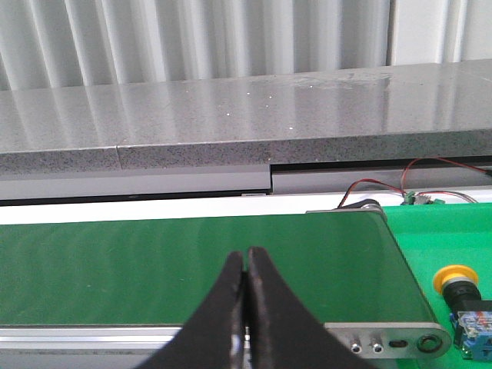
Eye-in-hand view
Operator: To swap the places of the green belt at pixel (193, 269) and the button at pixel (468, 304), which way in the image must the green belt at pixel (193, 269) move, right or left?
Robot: right
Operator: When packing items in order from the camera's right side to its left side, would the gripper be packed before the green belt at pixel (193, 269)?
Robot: yes
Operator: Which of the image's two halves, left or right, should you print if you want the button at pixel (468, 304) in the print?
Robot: right
